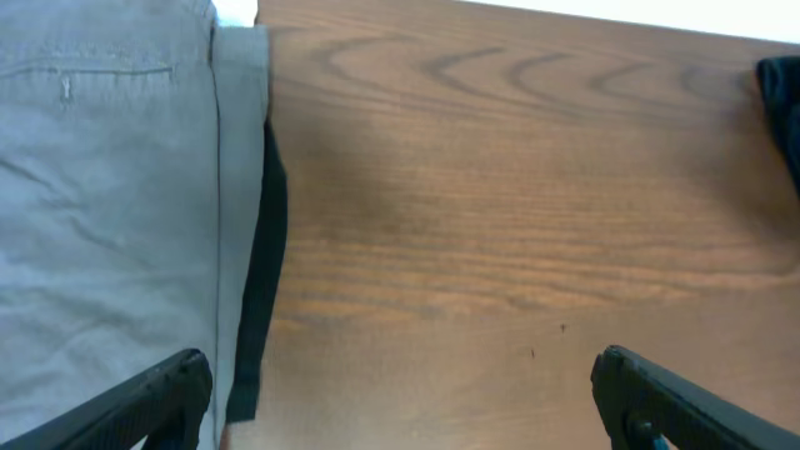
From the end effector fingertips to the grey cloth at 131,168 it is 27 centimeters.
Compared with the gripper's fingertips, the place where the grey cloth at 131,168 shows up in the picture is higher.
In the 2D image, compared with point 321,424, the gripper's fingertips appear higher.
